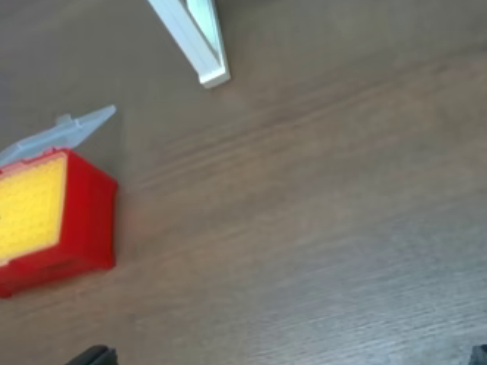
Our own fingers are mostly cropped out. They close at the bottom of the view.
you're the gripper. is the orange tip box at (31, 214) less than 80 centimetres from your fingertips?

Yes.

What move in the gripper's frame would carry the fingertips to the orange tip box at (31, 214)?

Left by 20.1 centimetres, down by 10.5 centimetres, forward by 23.8 centimetres.

